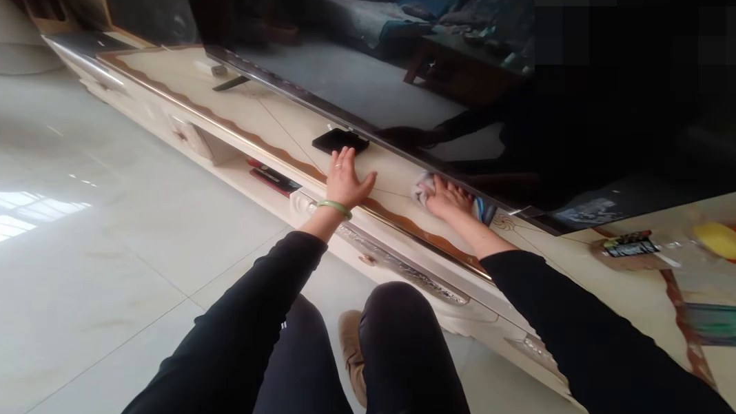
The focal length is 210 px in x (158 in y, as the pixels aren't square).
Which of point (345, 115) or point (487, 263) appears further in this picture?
point (345, 115)

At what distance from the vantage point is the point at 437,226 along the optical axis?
428mm

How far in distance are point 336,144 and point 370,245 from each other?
12.79 inches

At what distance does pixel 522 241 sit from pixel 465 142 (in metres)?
0.414

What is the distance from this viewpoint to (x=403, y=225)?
0.434 metres

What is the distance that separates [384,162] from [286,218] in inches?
15.57

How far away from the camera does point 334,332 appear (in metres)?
0.644

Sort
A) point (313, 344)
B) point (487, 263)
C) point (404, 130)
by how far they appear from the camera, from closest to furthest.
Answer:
point (487, 263) < point (313, 344) < point (404, 130)

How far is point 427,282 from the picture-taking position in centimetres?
52.6

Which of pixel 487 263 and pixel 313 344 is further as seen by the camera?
pixel 313 344

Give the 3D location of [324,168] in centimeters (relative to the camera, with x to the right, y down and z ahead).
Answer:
(-9.2, -10.7, 43.9)

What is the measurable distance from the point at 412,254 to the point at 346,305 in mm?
413

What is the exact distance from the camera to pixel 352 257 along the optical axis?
2.107 feet

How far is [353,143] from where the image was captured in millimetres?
488

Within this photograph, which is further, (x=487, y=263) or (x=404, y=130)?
(x=404, y=130)

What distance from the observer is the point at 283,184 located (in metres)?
0.711

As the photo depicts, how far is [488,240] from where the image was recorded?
36.0cm

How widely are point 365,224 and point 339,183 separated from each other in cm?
15.1

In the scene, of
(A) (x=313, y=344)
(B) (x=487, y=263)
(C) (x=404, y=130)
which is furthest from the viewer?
(C) (x=404, y=130)

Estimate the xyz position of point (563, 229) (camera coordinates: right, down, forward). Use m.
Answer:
(0.462, 0.069, 0.560)

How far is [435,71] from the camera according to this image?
185.0cm

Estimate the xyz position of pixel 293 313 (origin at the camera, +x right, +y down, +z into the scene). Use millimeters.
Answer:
(-158, 296, 451)

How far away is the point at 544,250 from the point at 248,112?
77.8cm
